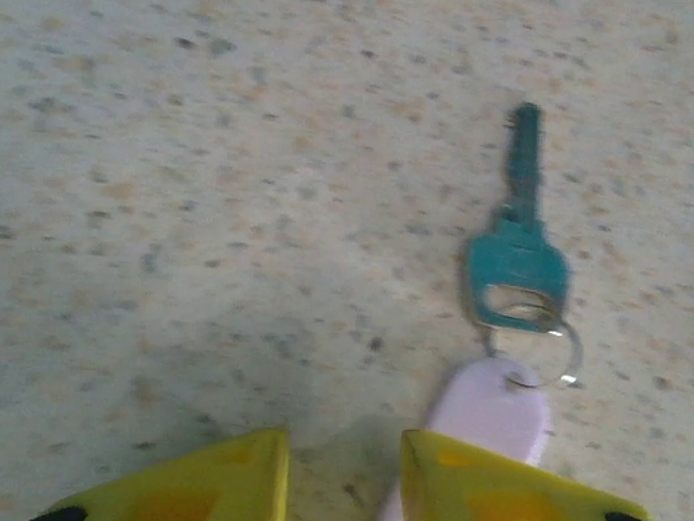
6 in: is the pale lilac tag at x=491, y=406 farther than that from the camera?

no

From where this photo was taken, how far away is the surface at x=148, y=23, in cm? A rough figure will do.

11 cm

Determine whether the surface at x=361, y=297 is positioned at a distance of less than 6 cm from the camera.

no

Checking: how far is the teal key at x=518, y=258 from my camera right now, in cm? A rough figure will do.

11 cm

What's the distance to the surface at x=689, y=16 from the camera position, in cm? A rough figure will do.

14 cm

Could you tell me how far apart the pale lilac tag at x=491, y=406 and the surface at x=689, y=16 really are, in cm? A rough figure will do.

12 cm

